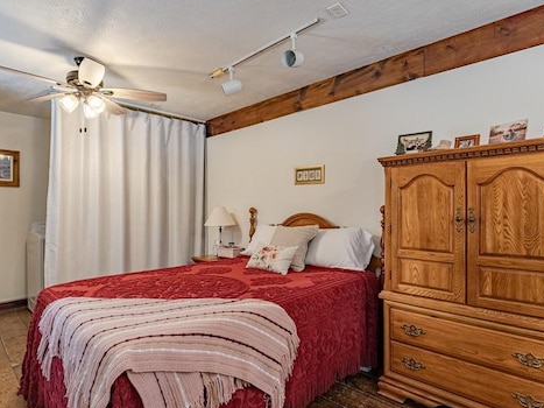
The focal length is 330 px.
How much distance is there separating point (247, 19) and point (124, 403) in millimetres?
2190

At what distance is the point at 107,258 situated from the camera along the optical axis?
12.5 feet

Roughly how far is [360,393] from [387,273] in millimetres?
842

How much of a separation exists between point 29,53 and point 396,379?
3550mm

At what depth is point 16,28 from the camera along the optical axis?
7.11ft

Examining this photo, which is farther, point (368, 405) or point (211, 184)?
point (211, 184)

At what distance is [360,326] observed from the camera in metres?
2.43

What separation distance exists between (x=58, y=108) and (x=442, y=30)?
3.63m

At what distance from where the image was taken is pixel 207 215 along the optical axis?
15.5 ft

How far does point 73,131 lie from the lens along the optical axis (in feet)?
11.8

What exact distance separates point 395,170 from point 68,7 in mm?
2289

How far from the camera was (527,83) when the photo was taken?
224 cm

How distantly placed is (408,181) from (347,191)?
89 centimetres

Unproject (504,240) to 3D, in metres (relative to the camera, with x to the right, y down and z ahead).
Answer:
(1.28, 0.20, 1.87)

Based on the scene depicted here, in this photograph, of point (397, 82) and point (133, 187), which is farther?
point (133, 187)

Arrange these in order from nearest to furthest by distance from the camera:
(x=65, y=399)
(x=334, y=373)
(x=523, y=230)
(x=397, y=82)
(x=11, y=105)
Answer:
(x=65, y=399), (x=523, y=230), (x=334, y=373), (x=397, y=82), (x=11, y=105)

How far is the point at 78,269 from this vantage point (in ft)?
11.6

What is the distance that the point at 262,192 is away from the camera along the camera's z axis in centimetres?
393

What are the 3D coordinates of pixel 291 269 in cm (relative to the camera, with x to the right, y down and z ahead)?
(16, 55, 274)

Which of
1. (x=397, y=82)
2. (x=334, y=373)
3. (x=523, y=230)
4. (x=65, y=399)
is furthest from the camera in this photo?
(x=397, y=82)

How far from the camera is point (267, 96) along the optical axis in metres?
3.71

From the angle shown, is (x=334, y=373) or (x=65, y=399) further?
(x=334, y=373)

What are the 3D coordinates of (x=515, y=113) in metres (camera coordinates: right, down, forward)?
(1.60, -0.59, 2.27)
